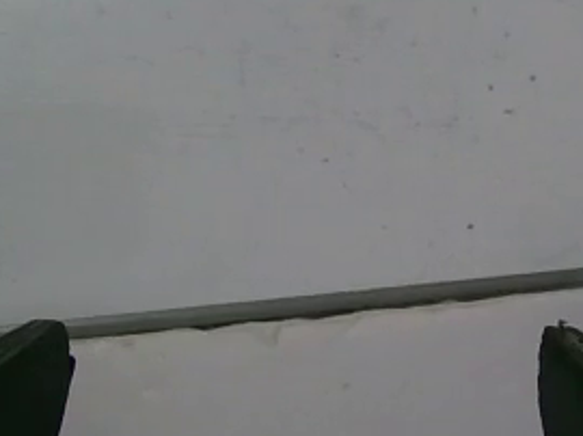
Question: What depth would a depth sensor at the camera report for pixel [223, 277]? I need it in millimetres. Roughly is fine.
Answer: 408 mm

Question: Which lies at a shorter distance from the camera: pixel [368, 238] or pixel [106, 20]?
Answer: pixel [106, 20]

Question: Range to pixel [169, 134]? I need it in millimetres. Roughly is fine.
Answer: 368 mm

